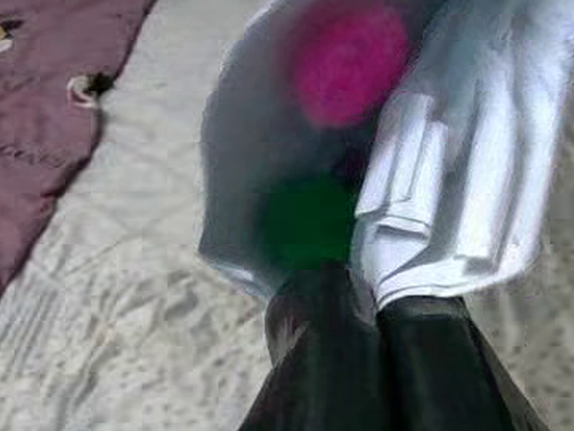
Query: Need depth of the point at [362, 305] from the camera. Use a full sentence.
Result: The point at [362, 305] lies at roughly 8.1cm from the camera.
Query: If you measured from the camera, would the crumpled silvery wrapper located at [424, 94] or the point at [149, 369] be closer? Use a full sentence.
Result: Of the point at [149, 369] and the crumpled silvery wrapper located at [424, 94], the one nearer the lens is the crumpled silvery wrapper located at [424, 94].
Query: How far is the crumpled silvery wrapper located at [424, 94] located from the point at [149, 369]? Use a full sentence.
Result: The Euclidean distance from the crumpled silvery wrapper located at [424, 94] to the point at [149, 369] measures 49.1cm.
